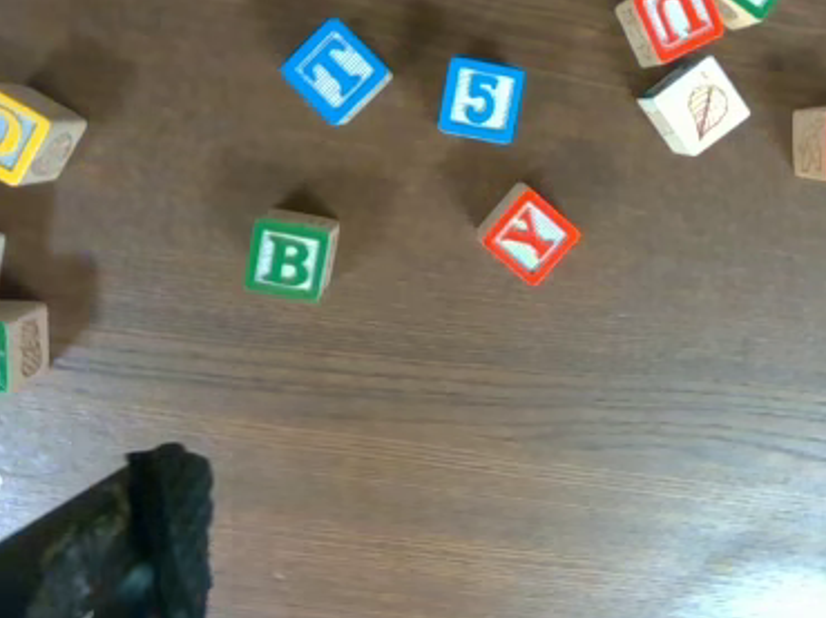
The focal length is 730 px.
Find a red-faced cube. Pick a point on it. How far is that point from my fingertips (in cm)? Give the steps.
Where the fingertips would meet: pixel (511, 481), depth ≈ 9.5 cm
Red-faced cube: pixel (530, 235), depth ≈ 29.8 cm
Forward = object depth - fingertip depth = 29.8 - 9.5 = 20.3 cm
Right of the fingertips ≈ 0.6 cm
Down from the fingertips ≈ -2.9 cm
Distance = sqrt(forward^2 + right^2 + down^2) = sqrt(20.3^2 + 0.6^2 + (-2.9)^2) = 20.5 cm
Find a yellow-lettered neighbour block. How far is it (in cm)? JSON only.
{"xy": [14, 137], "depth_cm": 27.4}
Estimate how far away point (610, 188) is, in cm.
32.9
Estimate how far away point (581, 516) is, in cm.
35.2
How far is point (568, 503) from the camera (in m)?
0.350
